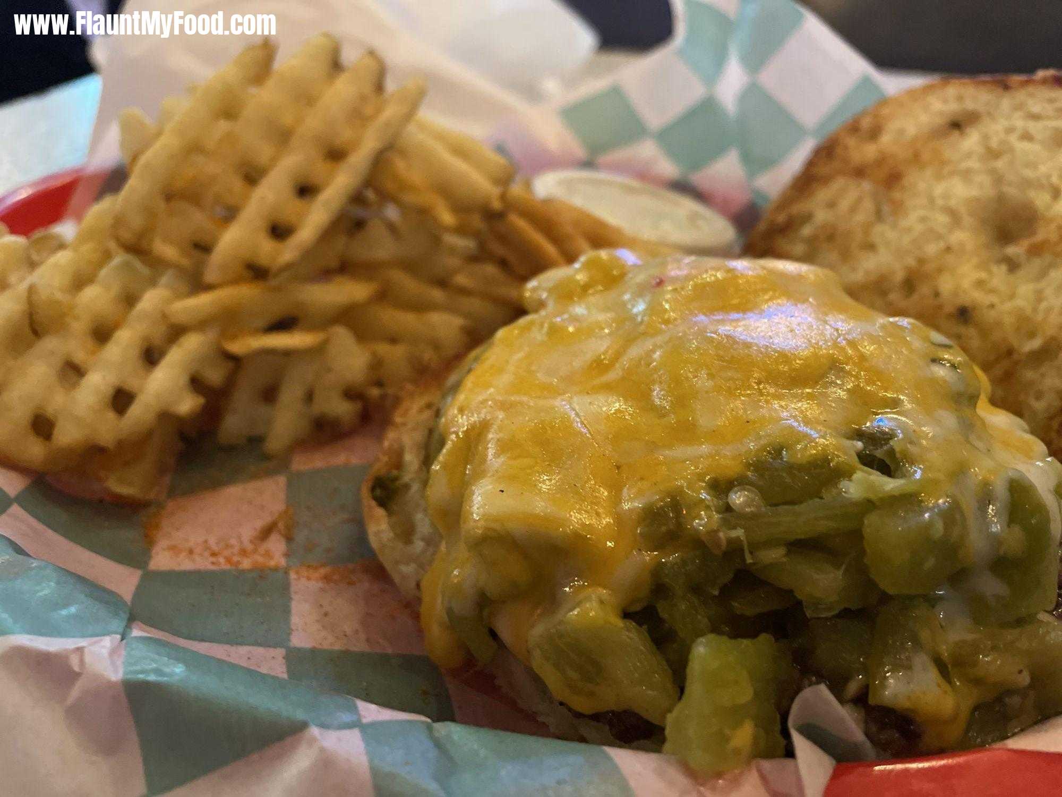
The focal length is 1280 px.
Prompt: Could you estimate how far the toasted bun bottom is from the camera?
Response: I'd say 20.1 centimeters.

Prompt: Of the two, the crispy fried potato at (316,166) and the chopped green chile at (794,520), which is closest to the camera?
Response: That's the chopped green chile.

